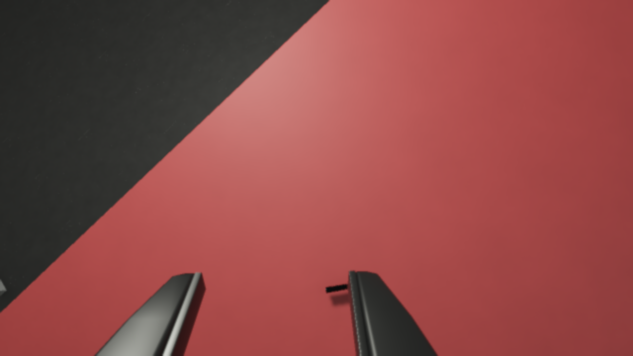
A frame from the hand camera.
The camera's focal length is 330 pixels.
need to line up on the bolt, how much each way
Right: 3.6 centimeters / down: 22.7 centimeters
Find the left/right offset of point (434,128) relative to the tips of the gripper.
Right: 16.8 centimeters
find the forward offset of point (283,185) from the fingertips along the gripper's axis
29.9 centimeters
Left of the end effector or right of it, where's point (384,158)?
Right
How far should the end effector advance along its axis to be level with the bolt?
18.8 centimeters
